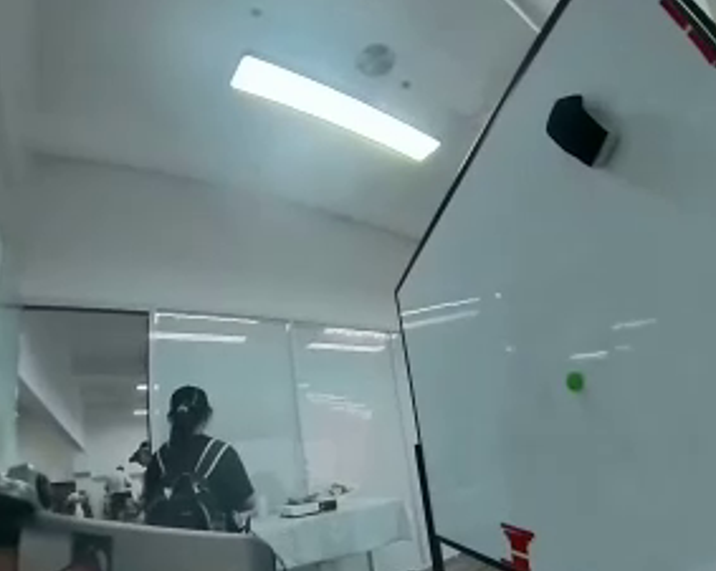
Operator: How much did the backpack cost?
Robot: The price of the backpack cannot be determined from the photo.
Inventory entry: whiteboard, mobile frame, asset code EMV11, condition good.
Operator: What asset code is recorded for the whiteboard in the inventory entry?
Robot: The recorded asset code is EMV11.
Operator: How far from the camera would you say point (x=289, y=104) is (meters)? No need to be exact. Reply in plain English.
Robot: It's about 1.9m away.
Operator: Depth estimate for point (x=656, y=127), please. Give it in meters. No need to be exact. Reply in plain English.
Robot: That's 0.4m.
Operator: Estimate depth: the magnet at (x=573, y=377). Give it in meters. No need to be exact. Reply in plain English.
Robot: That's 0.5m.
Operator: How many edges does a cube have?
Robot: Twelve edges.
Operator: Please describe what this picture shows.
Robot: The picture shows a tilted view of a bright indoor room with a large whiteboard on the right, a lit ceiling panel above, and a person wearing a backpack seen from behind near glass partitions and a covered table.
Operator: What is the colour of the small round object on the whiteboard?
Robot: The small round object on the whiteboard is green.
